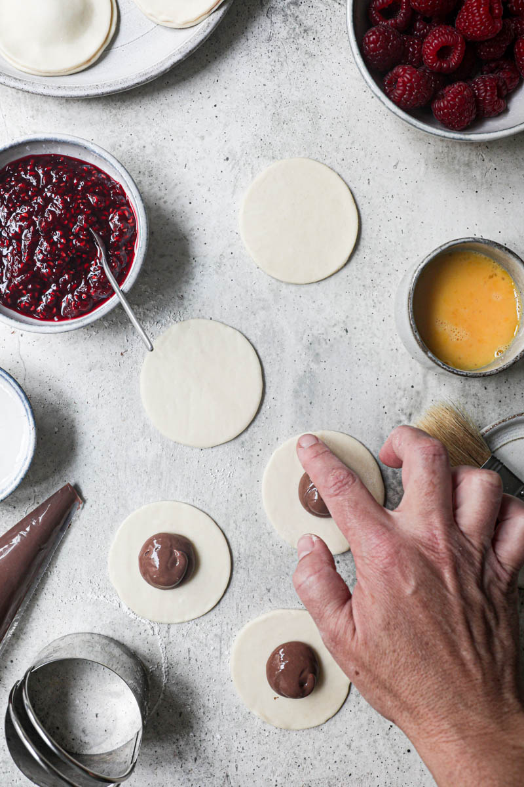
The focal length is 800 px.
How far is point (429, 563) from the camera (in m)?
0.37
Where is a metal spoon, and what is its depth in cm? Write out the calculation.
Location: (118, 291)
Edge pixels: (89, 228), (150, 351)
Span in the image = sqrt((150 - 89)^2 + (351 - 228)^2) = 137 px
Physical span ≈ 7.4 cm
Depth = focal length * physical span / span in the image = 800 * 7.4 / 137 = 43.2 cm
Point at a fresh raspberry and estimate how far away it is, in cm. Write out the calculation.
Location: (408, 86)
Edge pixels: (386, 75), (430, 98)
Span in the image = sqrt((430 - 386)^2 + (98 - 75)^2) = 50 px
Physical span ≈ 2.7 cm
Depth = focal length * physical span / span in the image = 800 * 2.7 / 50 = 43.2 cm
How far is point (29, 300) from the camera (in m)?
0.43
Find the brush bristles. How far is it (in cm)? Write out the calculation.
Location: (456, 434)
Edge pixels: (429, 408), (486, 461)
Span in the image = sqrt((486 - 429)^2 + (461 - 408)^2) = 78 px
Physical span ≈ 4.6 cm
Depth = focal length * physical span / span in the image = 800 * 4.6 / 78 = 47.2 cm
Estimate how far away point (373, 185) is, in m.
0.49
